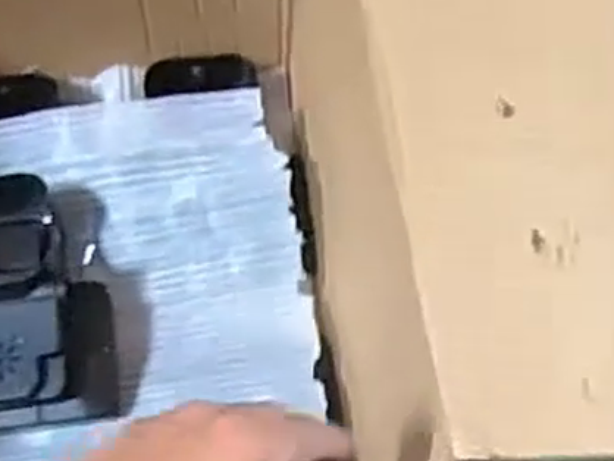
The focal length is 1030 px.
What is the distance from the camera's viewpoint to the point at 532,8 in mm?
566

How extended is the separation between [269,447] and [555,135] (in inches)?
9.74

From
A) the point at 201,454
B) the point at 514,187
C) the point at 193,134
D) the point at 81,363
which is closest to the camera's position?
the point at 201,454

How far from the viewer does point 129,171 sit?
2.712ft

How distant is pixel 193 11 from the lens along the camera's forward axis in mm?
857

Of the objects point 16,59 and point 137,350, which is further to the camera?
point 16,59

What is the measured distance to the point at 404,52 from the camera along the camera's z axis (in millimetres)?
520

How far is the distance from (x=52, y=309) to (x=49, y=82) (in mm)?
239

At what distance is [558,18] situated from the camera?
57.0 cm

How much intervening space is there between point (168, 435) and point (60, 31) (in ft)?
1.928

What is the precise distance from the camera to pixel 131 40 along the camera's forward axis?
0.890 metres

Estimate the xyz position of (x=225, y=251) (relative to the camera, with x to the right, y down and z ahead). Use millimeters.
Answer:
(-65, 17, 819)

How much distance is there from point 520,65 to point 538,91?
1.7cm

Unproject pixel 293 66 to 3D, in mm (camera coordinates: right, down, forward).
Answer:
(-12, -141, 902)

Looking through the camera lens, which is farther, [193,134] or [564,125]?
[193,134]

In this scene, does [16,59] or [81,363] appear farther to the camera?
[16,59]

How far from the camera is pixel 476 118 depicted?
0.531 m

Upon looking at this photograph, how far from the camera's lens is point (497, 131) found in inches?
21.01

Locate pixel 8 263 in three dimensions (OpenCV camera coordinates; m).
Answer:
(-0.228, 0.025, 0.778)

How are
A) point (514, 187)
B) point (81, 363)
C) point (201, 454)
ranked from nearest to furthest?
point (201, 454) → point (514, 187) → point (81, 363)

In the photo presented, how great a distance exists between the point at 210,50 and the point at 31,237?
0.754ft

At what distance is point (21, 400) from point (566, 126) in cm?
42.1

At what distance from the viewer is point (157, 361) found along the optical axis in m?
0.787
